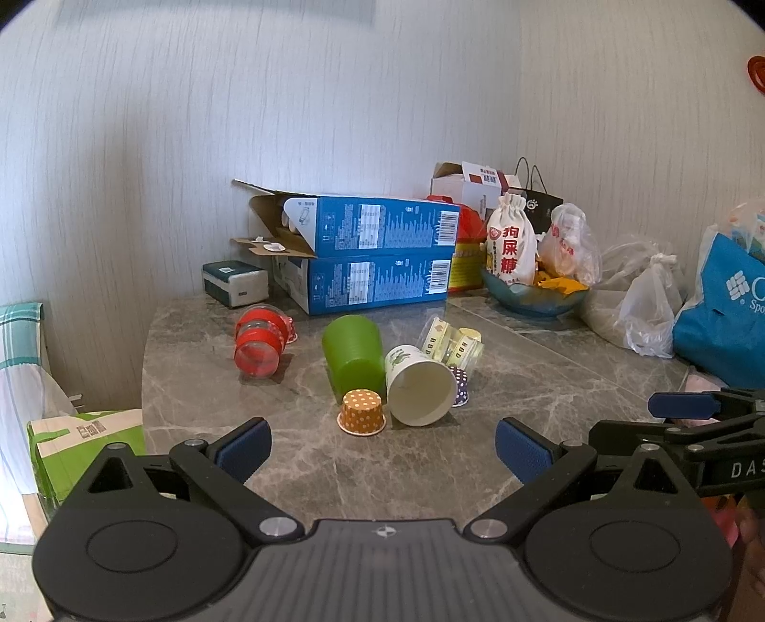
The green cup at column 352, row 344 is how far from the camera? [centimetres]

39.0 cm.

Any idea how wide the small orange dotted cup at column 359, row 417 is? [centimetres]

4.1 cm.

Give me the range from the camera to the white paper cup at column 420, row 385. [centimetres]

34.1 cm.

